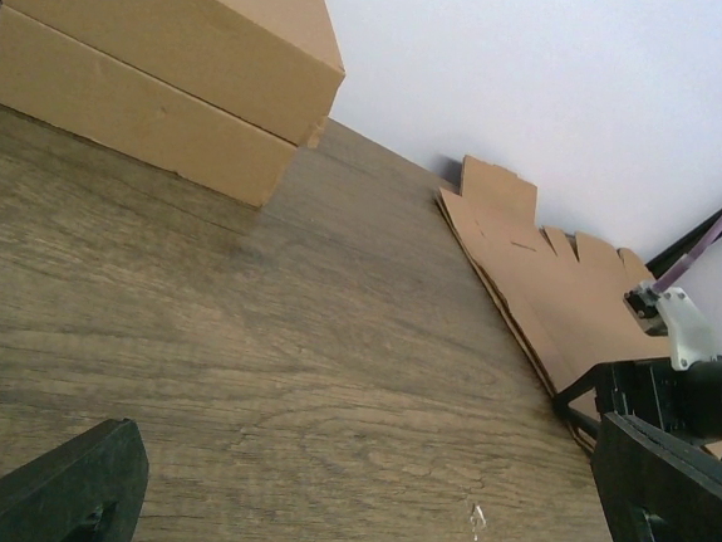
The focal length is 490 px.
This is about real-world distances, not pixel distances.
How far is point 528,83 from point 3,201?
581mm

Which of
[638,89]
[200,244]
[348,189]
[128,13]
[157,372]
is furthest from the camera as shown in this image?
[638,89]

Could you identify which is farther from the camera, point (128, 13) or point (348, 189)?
point (348, 189)

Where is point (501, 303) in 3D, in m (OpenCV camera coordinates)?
(0.147, 0.034, 0.513)

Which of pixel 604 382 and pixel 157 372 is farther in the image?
pixel 604 382

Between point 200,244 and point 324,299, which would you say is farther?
point 324,299

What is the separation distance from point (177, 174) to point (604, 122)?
59.6cm

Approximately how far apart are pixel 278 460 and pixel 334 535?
45 millimetres

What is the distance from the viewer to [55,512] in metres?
0.08

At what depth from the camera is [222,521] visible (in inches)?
8.56

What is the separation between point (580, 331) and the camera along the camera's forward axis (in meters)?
0.58

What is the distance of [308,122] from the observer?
1.081 ft

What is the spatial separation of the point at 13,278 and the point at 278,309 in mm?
144

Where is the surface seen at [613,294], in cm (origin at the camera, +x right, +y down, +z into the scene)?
(38.8, 3.7, 74.8)

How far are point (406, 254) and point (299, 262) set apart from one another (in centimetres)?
13.5

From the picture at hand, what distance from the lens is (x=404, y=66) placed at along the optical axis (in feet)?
1.91

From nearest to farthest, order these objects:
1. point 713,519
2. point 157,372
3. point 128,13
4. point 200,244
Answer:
point 713,519
point 157,372
point 128,13
point 200,244

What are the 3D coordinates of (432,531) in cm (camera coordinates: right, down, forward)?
(4.1, 14.8, 27.8)

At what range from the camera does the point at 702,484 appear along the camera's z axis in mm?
69

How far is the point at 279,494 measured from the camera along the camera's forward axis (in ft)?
0.79

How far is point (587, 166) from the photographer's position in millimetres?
737

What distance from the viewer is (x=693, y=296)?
2.863 ft

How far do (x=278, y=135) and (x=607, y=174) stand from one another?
61.0 centimetres
